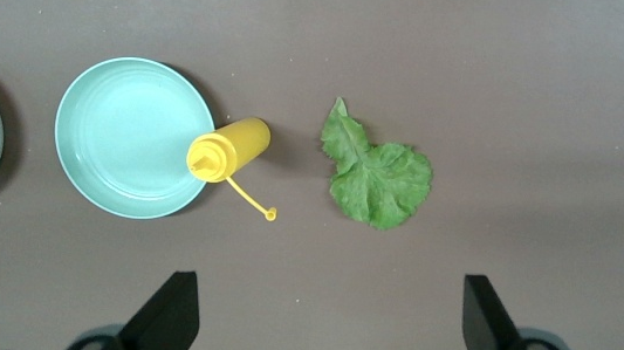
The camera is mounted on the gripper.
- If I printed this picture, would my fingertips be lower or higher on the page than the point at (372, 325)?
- Higher
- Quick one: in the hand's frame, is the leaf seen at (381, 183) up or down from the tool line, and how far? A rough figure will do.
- 62 millimetres down
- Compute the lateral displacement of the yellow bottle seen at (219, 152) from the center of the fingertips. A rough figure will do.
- 119 millimetres left
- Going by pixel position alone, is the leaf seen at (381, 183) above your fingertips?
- Yep
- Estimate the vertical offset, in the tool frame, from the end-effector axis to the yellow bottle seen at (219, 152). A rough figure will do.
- 1 millimetre up
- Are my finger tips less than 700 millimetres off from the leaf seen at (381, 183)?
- Yep
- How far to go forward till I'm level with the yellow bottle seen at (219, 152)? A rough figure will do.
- About 253 millimetres
